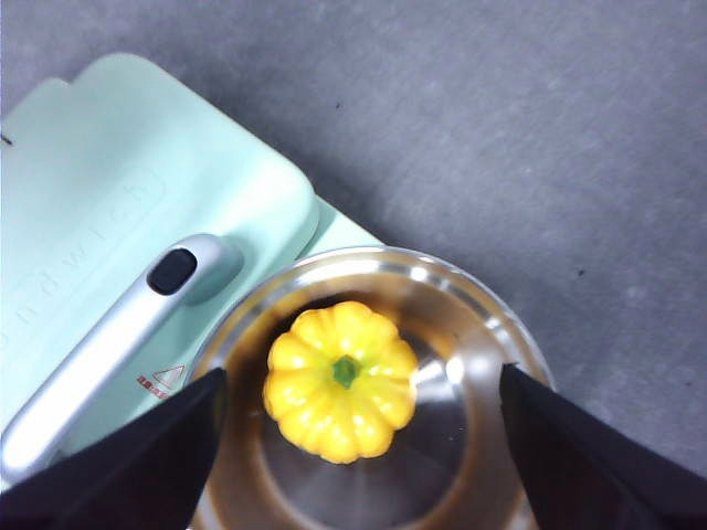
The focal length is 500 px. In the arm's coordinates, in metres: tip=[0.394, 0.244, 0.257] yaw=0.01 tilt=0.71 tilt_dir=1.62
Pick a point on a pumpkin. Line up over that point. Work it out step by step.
Pumpkin: at (340, 379)
Going straight down, the gripper lands at: (367, 411)
Gap right in the picture ≈ -0.013 m
Gap up in the picture ≈ 0.014 m
Picture right, in the arm's axes = (cos(yaw), sin(yaw)) = (cos(0.01), sin(0.01)) = (1.000, 0.010)
Picture up, in the arm's axes = (-sin(yaw), cos(yaw)) = (-0.010, 1.000)
Move = gap right × picture right + gap up × picture up = -0.013 × (1.000, 0.010) + 0.014 × (-0.010, 1.000) = (-0.013, 0.014) m
Goal = tip + move = (0.394, 0.244) + (-0.013, 0.014) = (0.381, 0.258) m
Length of the move = √((-0.013)² + 0.014²) = 0.019 m
Lined up before moving (within 0.02 m)? 0.019 < 0.02, so yes
